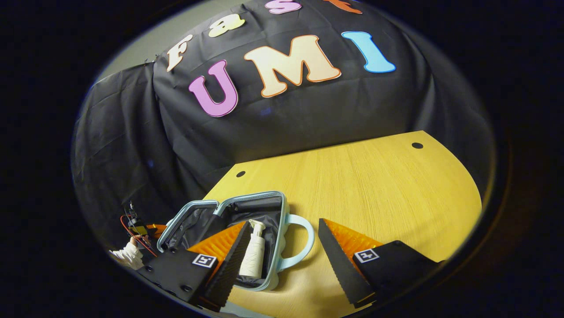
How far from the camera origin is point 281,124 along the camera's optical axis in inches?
25.31

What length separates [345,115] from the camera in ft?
1.826

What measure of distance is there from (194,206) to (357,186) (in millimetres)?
615

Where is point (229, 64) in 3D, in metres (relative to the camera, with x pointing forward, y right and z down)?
(0.492, -0.260, -0.554)

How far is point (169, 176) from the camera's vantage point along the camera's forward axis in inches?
29.54

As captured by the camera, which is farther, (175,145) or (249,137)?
(175,145)

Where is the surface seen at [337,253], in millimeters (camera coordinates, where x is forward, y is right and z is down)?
(82, 43, 80)

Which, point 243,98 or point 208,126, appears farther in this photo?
point 208,126

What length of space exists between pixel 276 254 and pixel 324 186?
0.997 feet

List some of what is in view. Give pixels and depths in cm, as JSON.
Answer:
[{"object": "open suitcase", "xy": [229, 221], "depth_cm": 41.1}, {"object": "table", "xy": [374, 185], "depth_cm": 36.2}]

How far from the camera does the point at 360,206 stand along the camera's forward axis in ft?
1.063

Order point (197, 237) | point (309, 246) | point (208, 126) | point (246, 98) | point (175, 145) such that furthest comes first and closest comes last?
1. point (175, 145)
2. point (208, 126)
3. point (246, 98)
4. point (197, 237)
5. point (309, 246)

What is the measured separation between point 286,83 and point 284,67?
9.0 centimetres

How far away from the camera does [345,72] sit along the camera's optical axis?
44.0 cm

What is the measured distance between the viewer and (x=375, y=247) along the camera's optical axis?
0.219 feet

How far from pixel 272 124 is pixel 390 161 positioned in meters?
0.551

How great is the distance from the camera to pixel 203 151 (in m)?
0.807

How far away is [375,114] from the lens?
1.698 feet
